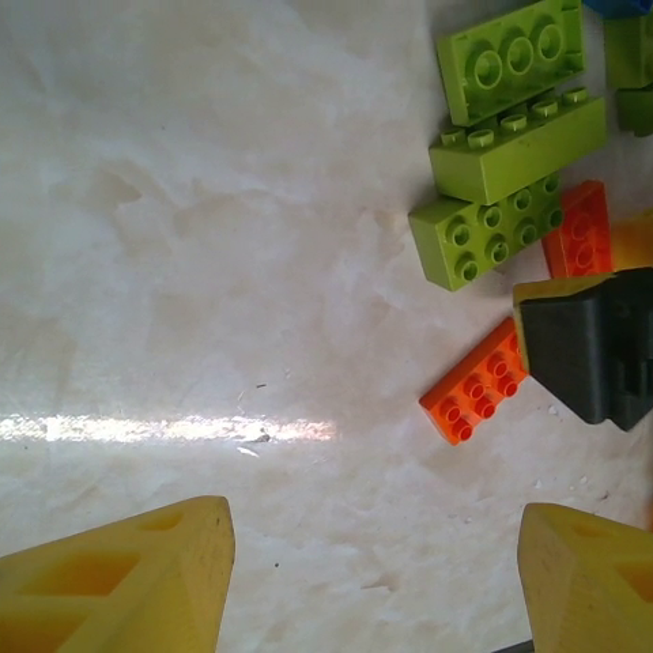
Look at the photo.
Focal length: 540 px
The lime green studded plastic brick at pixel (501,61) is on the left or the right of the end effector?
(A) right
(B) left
A
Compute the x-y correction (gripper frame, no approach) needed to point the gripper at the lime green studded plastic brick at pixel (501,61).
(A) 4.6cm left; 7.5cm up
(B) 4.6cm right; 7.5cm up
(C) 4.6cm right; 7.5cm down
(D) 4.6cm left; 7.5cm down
B
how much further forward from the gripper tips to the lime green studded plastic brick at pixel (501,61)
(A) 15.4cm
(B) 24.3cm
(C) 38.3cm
A
